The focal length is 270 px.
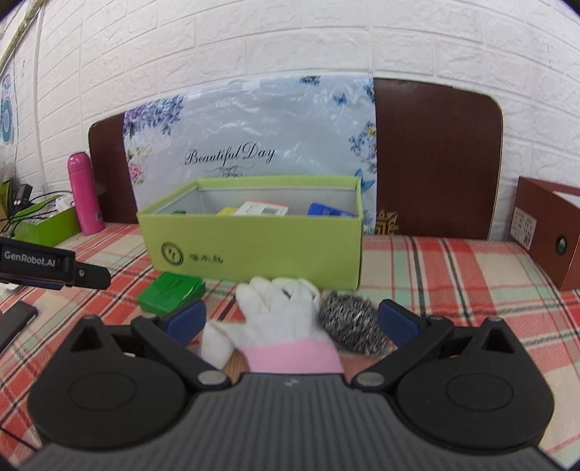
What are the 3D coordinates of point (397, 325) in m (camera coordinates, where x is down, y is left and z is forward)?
(0.038, -0.046, 0.105)

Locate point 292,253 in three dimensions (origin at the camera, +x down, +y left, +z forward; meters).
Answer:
(0.018, -0.002, 0.280)

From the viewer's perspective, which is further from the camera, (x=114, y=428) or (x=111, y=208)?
(x=111, y=208)

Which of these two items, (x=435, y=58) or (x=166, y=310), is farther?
(x=435, y=58)

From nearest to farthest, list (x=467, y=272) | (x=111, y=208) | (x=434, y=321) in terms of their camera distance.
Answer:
(x=434, y=321) → (x=467, y=272) → (x=111, y=208)

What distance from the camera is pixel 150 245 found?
1.069ft

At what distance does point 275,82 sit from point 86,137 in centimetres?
52.8

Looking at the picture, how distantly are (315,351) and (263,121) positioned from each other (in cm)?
33.7

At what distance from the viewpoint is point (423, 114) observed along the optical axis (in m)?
0.33

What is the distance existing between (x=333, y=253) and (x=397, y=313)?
0.538ft

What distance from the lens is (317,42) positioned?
0.34 m

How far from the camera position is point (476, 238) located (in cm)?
37.5

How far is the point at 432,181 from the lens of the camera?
36.4 centimetres

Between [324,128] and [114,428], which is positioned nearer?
[114,428]

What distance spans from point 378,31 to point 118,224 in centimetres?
67.2

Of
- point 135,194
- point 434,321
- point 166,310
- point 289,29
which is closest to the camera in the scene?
point 434,321

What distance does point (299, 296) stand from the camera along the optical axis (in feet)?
0.82

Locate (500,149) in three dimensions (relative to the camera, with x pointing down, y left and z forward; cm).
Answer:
(-13.6, -32.8, 31.0)

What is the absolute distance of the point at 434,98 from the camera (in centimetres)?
31.4

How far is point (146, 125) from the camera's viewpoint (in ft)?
1.43

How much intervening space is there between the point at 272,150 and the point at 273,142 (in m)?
0.01

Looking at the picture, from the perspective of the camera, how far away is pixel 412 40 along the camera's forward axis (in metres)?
0.30

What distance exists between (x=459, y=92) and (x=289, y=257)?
13.53 inches
